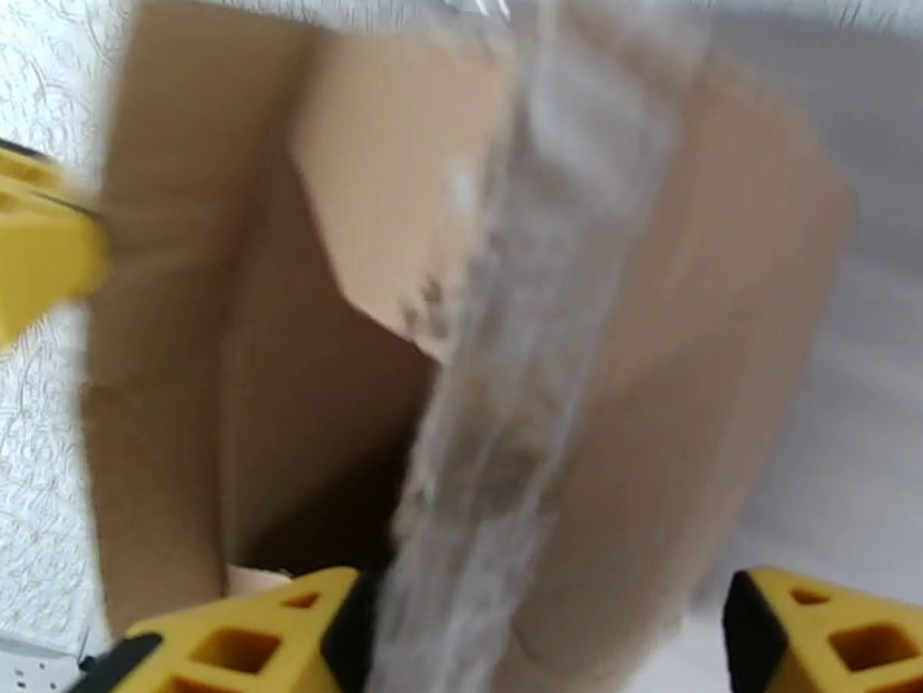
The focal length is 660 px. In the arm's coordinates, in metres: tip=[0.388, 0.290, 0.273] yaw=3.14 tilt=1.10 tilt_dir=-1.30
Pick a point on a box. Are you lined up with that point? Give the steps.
Box: at (289, 199)
Where the gripper would land if lowered vertically: (796, 610)
Offset right in the image ~ -0.080 m
Offset up in the image ~ 0.101 m
Image right, in the arm's axes = (cos(yaw), sin(yaw)) = (cos(3.14), sin(3.14)) = (-1.000, 0.002)
Image up, in the arm's axes = (-sin(yaw), cos(yaw)) = (-0.002, -1.000)
Move = offset right * image right + offset up * image up = -0.080 * (-1.000, 0.002) + 0.101 * (-0.002, -1.000) = (0.080, -0.101) m
Target = tip + move = (0.388, 0.290) + (0.080, -0.101) = (0.468, 0.189) m
Distance to move = sqrt(0.080**2 + (-0.101)**2) = 0.129 m
Lined up (within 0.02 m)? 0.129 >= 0.02, so no
